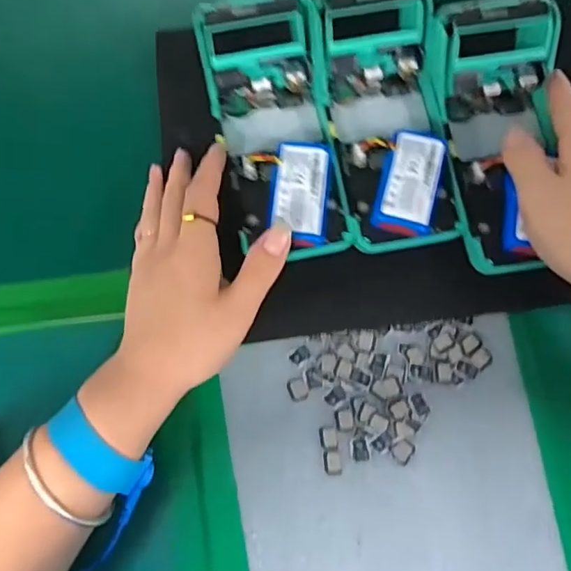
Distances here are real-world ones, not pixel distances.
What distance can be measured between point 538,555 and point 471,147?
261mm

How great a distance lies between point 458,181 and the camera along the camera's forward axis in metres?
0.336

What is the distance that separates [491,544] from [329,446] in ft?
0.369

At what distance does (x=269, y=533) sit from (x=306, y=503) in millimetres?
29

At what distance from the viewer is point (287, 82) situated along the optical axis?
35.2cm

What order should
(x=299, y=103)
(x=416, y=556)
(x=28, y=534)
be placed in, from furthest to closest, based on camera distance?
(x=299, y=103) → (x=416, y=556) → (x=28, y=534)

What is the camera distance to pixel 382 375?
347 mm

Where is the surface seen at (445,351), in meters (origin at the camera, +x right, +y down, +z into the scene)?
(0.107, 0.044, 0.351)

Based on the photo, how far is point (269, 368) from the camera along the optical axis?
34.9 centimetres

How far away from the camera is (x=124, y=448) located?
27.9 centimetres

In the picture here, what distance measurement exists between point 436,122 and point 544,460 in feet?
0.756

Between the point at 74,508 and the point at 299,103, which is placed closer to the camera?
the point at 74,508

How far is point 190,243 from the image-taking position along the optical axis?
299 millimetres

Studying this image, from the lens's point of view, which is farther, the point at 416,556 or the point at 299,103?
the point at 299,103

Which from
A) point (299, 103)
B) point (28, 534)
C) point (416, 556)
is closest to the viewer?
point (28, 534)

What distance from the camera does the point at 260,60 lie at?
0.337 m

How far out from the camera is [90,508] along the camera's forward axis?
0.922 ft

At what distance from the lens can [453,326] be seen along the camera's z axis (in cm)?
35.5

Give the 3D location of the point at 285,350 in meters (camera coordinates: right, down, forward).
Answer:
(0.000, 0.044, 0.352)

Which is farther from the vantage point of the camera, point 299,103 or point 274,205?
point 299,103

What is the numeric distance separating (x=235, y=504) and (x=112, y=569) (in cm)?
8.2

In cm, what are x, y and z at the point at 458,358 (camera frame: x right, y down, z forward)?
(11.6, 4.9, 35.0)

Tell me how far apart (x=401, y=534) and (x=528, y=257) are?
0.186 m
